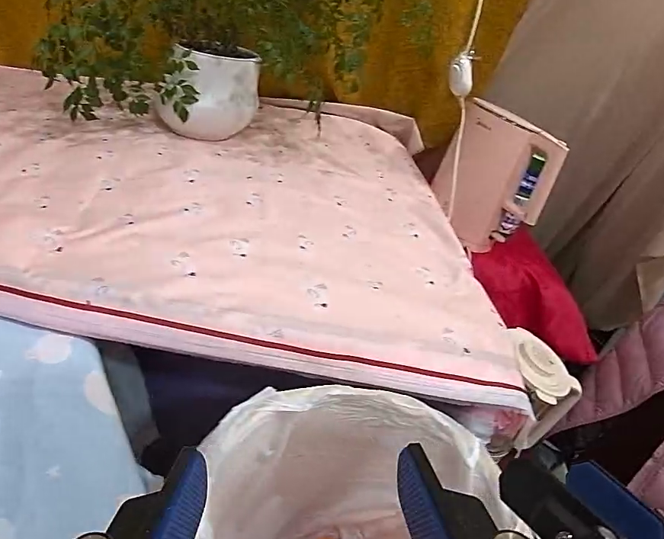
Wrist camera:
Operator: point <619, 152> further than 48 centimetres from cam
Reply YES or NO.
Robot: YES.
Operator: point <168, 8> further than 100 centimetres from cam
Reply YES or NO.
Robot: NO.
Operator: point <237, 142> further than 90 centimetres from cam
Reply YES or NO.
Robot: NO.
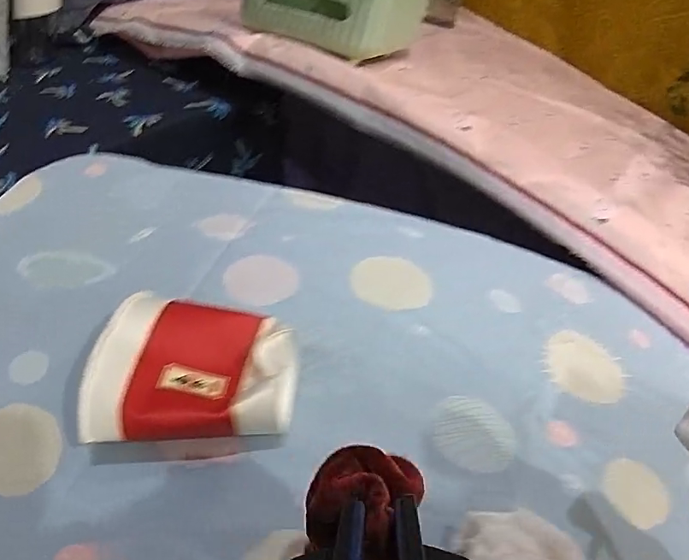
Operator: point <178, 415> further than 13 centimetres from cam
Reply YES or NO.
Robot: YES.
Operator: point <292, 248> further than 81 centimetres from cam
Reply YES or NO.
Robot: NO.
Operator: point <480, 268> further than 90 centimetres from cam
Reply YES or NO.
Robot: NO.
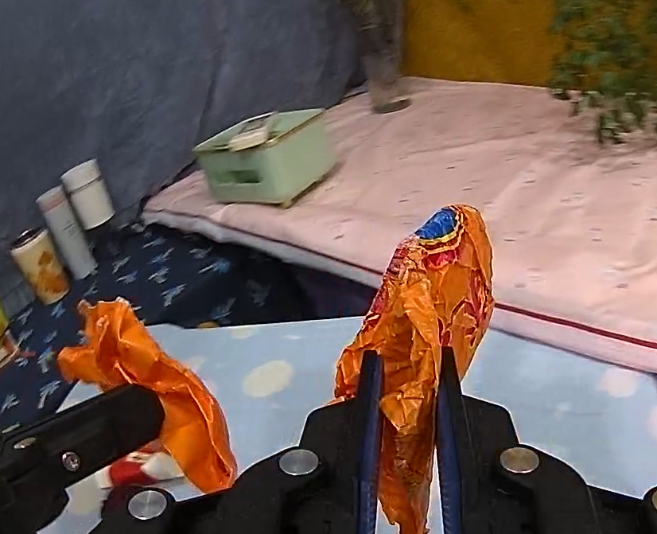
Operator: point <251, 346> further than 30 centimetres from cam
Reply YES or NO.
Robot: YES.
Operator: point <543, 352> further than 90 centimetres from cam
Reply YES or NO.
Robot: NO.
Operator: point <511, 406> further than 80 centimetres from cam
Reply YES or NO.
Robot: NO.
